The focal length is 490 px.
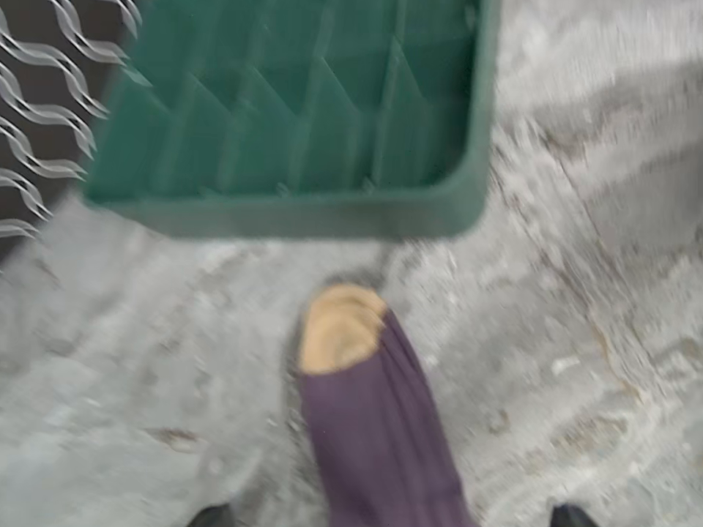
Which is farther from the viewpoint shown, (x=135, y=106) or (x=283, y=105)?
(x=135, y=106)

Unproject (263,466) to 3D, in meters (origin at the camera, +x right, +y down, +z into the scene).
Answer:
(-0.058, 0.129, 0.344)

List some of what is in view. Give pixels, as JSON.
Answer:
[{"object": "green divided tray", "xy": [310, 210]}]

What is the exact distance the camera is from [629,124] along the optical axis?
30.6 cm

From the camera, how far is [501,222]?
324 mm

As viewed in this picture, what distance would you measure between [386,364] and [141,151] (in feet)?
0.87

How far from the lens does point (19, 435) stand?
455mm

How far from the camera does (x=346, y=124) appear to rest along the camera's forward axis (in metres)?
0.36

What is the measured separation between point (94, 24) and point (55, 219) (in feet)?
0.61

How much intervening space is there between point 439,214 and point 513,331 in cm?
8.3

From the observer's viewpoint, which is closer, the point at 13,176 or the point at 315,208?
the point at 315,208

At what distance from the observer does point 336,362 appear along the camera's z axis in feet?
1.09

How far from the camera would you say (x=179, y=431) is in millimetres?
383

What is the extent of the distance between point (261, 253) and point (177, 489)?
172mm

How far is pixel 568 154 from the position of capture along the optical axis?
318 millimetres

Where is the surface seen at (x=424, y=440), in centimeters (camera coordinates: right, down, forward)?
(4.4, 9.8, 29.1)

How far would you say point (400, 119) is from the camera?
1.054 ft

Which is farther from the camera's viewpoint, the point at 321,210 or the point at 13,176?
the point at 13,176
